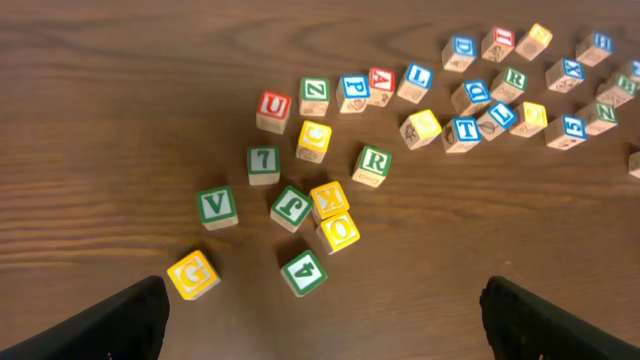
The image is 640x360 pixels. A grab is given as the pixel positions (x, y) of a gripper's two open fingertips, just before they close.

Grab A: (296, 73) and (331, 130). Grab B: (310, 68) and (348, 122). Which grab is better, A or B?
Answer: A

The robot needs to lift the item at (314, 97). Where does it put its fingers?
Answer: [[292, 96], [331, 106]]

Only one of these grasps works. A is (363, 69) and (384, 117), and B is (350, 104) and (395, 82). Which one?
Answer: A

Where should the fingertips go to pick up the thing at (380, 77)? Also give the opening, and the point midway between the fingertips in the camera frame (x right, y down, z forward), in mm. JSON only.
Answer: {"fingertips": [[349, 71], [380, 123]], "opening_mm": 78, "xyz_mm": [51, -100, 389]}

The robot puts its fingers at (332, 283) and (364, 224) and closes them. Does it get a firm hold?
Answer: No

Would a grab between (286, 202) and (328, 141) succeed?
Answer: No

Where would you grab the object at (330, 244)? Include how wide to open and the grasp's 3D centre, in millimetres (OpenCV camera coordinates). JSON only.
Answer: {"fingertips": [[286, 243], [334, 178]], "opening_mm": 84, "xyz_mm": [-11, 30, 329]}

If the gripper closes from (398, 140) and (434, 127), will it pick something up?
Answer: Yes

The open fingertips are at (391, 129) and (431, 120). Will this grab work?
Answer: Yes

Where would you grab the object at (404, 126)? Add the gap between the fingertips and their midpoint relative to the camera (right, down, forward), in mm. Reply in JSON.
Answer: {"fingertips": [[399, 118], [428, 153]], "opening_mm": 54, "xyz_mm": [108, -52, 382]}

